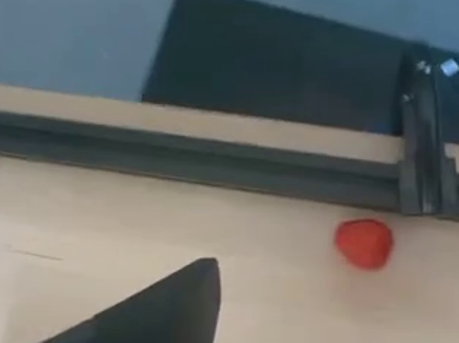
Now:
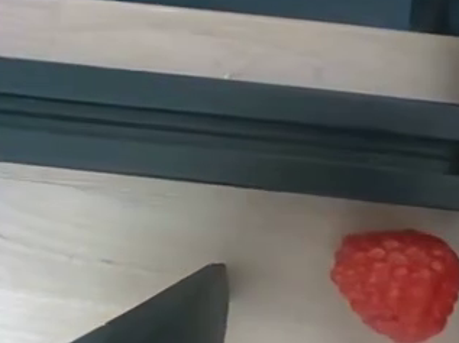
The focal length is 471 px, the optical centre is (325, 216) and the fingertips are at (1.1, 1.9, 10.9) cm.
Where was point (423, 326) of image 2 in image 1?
[374, 260]
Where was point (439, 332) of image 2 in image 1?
[382, 266]
